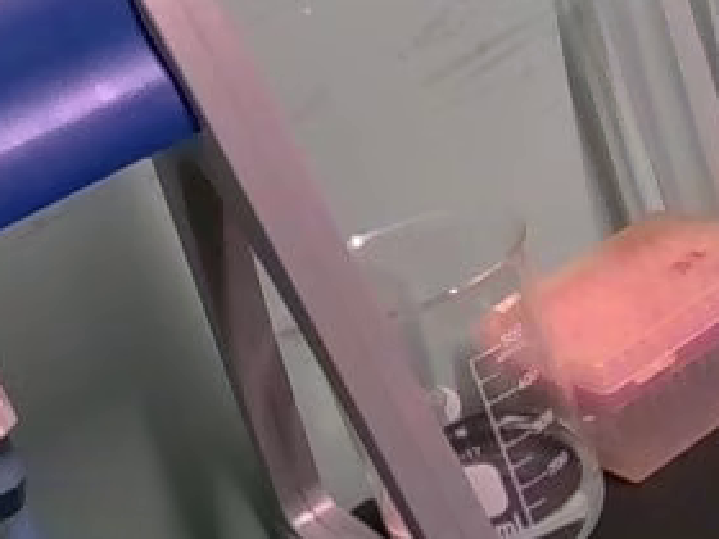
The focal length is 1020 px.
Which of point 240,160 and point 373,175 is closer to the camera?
point 240,160

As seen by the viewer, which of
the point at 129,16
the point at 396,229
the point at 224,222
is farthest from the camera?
the point at 396,229

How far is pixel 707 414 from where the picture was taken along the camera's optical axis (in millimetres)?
512

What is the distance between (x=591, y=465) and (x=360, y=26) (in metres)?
0.237

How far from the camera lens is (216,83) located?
0.964 ft

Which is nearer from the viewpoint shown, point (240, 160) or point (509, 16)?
point (240, 160)

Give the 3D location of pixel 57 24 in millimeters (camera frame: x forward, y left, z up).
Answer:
(270, 84, 68)

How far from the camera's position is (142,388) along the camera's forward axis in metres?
0.481

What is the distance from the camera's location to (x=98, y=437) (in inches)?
18.68

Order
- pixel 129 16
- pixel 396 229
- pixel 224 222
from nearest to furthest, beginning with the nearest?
pixel 129 16
pixel 224 222
pixel 396 229

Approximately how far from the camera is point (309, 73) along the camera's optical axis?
1.659 ft

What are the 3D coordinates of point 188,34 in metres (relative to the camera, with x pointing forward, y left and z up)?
(0.288, 0.050, 0.069)

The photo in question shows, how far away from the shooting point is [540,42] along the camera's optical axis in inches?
22.60

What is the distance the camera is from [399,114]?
0.535 metres

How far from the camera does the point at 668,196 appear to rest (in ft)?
2.044

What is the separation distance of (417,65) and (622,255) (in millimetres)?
151

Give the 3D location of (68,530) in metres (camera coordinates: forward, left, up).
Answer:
(0.473, 0.137, -0.123)

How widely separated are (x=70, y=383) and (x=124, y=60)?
0.745ft

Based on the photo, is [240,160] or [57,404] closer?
[240,160]

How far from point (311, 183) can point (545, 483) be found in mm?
210

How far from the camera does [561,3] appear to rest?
579mm

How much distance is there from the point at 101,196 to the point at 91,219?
1.2 centimetres

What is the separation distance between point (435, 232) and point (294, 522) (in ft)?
0.528
